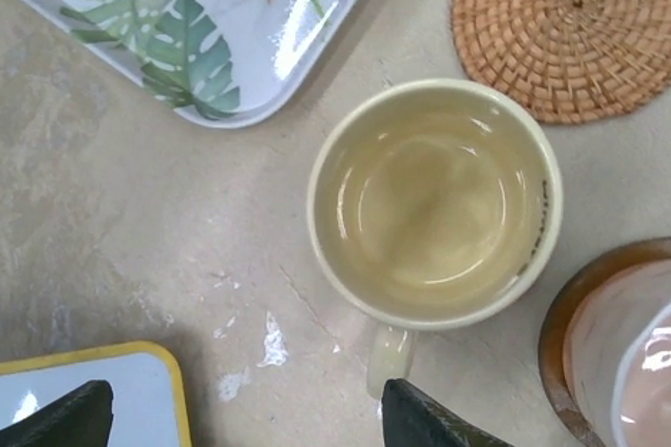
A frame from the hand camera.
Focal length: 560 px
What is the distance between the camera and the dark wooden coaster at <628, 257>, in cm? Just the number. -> 25
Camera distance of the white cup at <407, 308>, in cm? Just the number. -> 20
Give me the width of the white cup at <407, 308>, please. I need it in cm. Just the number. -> 8
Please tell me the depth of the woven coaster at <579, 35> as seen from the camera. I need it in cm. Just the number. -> 25
